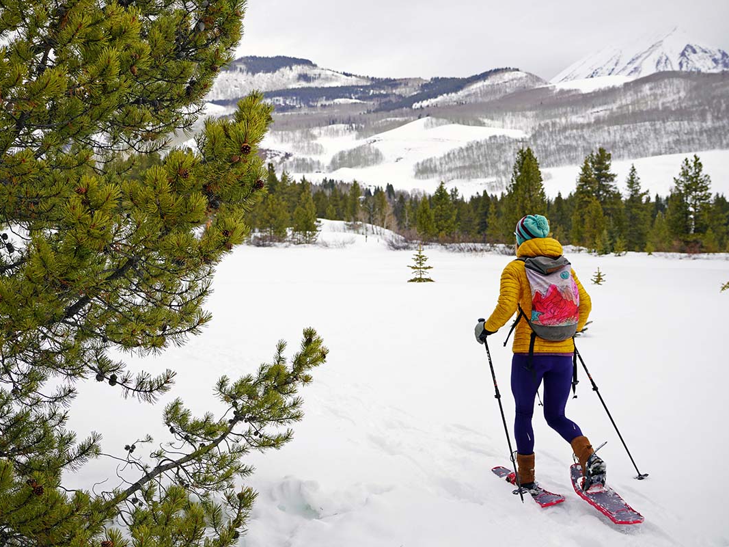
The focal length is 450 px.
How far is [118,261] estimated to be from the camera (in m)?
2.18

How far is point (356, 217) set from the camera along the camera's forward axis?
7851cm

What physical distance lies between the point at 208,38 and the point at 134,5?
403 millimetres

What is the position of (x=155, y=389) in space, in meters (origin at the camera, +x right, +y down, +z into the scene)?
(-1.29, 0.71, 2.78)

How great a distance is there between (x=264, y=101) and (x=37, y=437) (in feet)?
7.45

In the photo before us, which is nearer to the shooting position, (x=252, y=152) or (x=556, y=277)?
(x=252, y=152)

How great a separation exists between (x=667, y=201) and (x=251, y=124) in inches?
3340

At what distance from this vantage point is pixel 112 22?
7.01 feet

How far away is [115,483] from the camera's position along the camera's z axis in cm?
376

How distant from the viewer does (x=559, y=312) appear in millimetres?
3296

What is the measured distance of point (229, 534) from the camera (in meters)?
2.36

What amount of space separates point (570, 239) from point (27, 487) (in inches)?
1983

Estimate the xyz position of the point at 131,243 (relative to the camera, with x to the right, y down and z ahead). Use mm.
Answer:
(-1067, -140, 2067)

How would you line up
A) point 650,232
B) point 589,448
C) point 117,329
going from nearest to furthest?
point 117,329
point 589,448
point 650,232

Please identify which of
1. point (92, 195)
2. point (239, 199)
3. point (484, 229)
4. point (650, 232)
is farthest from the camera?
point (484, 229)

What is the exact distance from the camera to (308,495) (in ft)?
11.6

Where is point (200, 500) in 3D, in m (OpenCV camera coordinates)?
(-1.03, 1.42, 2.83)

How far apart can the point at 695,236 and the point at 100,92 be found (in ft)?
140

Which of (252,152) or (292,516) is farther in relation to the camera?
(292,516)

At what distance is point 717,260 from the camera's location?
29886mm

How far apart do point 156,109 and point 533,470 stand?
3761 mm

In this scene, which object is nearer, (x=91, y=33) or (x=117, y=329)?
(x=91, y=33)

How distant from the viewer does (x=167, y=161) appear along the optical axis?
2.02m
